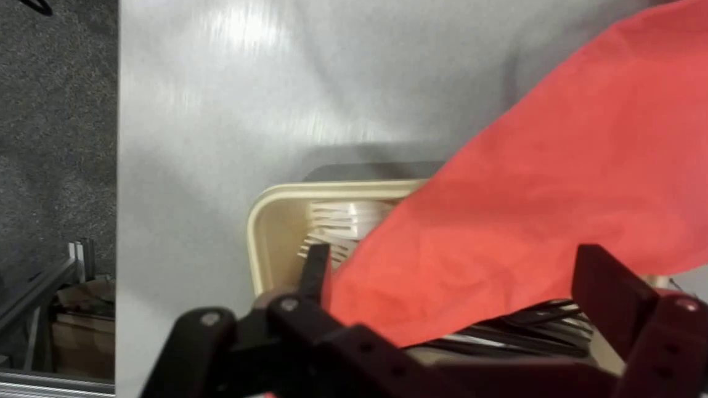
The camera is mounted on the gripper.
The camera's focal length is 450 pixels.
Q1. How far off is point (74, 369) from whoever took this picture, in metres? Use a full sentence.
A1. The camera is separated from point (74, 369) by 1.245 m.

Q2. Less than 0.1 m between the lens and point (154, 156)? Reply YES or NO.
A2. NO.

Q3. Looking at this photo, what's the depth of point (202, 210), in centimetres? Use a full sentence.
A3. The camera sees point (202, 210) at a depth of 30.2 cm.

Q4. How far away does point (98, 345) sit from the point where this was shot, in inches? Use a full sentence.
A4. Relative to the camera, point (98, 345) sits at a depth of 47.5 in.

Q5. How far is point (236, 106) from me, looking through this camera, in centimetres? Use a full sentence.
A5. Measured from the camera, point (236, 106) is 27.4 cm away.

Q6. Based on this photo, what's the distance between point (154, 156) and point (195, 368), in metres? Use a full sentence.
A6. The vector from point (154, 156) to point (195, 368) has a length of 0.229 m.

